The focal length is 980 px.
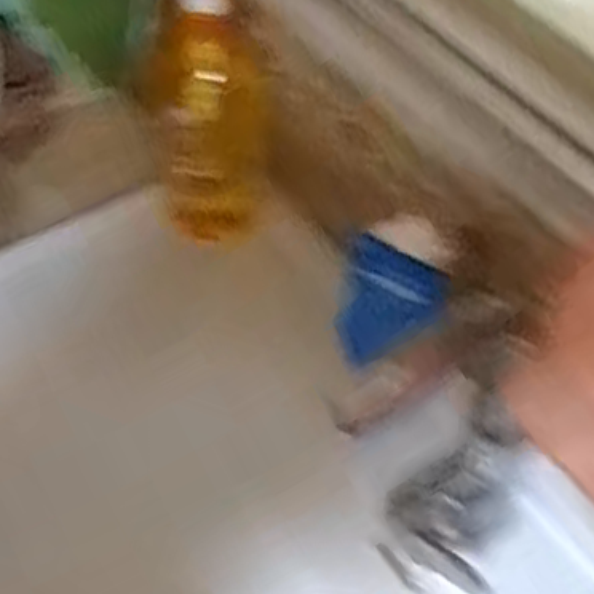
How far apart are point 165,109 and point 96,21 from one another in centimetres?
10.7

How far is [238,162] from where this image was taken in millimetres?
812

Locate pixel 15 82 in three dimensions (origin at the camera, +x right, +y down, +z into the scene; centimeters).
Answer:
(-20.4, -15.5, 71.1)

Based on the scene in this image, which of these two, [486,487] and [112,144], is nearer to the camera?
[486,487]

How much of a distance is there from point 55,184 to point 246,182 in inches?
6.24

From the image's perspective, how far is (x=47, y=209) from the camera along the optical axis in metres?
0.823

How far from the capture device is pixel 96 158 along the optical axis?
798 millimetres

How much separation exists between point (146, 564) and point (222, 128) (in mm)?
344

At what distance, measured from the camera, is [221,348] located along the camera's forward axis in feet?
2.653

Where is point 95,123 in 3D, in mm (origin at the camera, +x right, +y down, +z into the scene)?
(-158, -135, 767)

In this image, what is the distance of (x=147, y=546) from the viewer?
0.715 meters

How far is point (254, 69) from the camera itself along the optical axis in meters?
0.754

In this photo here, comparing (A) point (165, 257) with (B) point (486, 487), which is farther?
(A) point (165, 257)

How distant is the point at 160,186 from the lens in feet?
2.718

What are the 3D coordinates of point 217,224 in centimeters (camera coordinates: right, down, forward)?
(-6.9, -6.3, 84.9)

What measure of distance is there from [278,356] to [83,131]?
0.235 m

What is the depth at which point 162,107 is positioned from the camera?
76.4 cm

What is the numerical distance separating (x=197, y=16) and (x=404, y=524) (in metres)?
0.377

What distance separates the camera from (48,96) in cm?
73.3

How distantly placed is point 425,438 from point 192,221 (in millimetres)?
289
